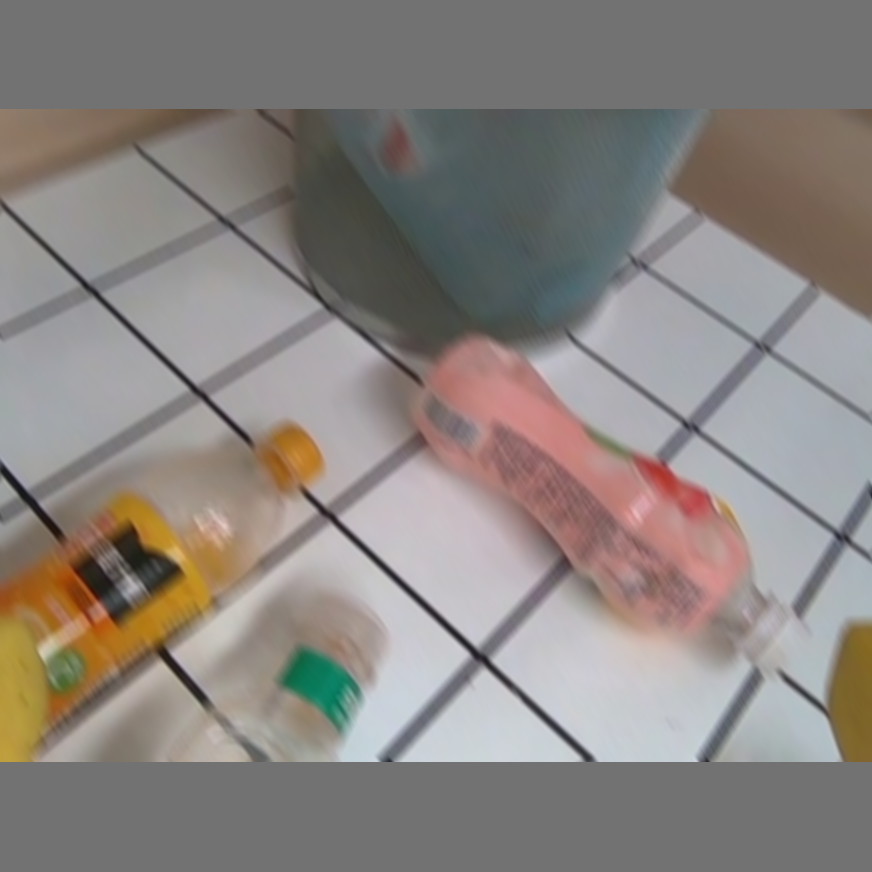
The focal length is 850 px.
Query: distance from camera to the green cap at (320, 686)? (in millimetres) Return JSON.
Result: {"estimate_mm": 317}
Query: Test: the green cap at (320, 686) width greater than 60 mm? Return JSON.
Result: {"estimate": false}
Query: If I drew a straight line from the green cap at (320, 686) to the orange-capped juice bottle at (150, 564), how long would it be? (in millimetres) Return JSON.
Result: {"estimate_mm": 80}
